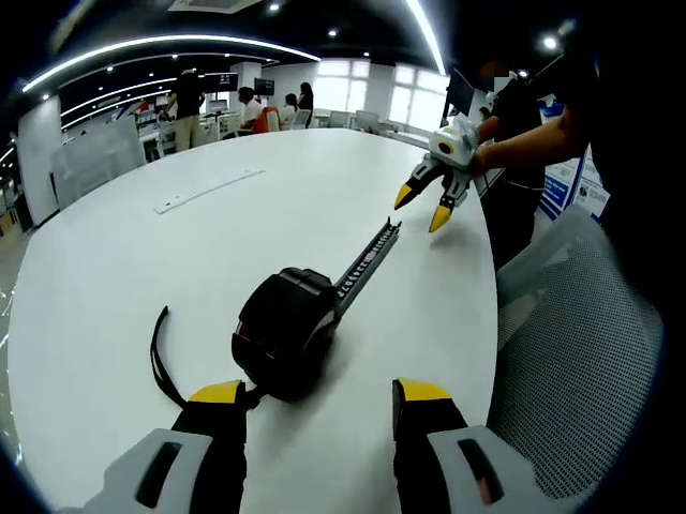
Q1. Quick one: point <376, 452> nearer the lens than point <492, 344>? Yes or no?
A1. Yes

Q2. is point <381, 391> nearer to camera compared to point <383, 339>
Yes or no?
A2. Yes

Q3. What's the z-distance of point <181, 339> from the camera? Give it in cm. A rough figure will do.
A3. 18 cm

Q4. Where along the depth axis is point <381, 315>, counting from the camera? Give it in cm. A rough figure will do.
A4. 23 cm

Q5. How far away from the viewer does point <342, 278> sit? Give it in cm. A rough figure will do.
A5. 26 cm

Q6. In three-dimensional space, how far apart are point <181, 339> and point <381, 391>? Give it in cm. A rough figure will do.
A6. 19 cm

